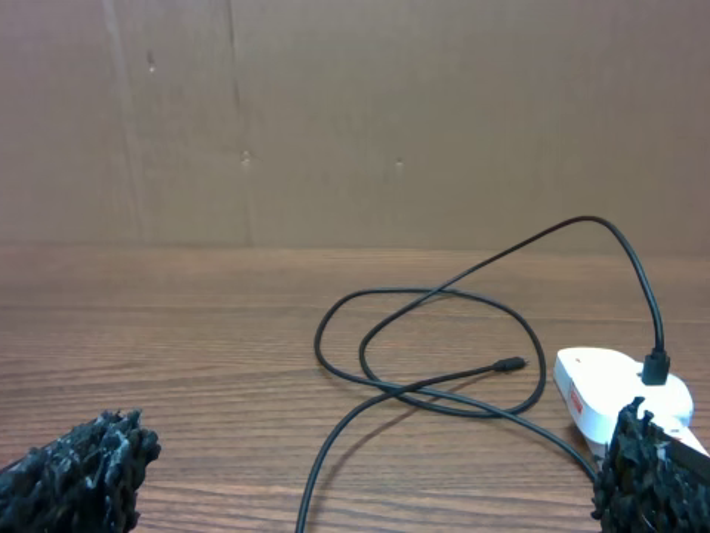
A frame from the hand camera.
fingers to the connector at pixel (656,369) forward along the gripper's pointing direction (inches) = 7
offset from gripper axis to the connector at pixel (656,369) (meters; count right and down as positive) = [0.17, 0.11]
